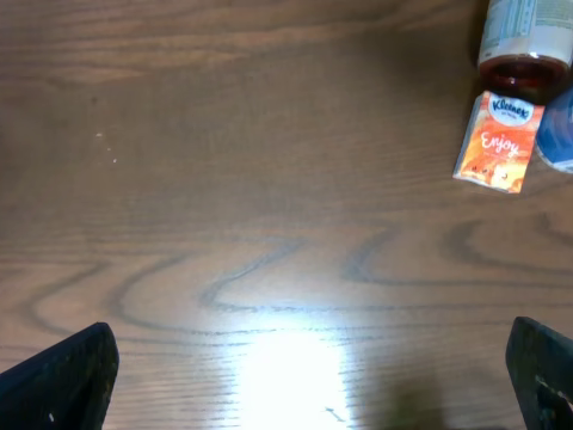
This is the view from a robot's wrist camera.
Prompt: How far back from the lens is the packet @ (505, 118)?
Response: ~31.0cm

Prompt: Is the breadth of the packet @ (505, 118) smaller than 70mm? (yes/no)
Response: yes

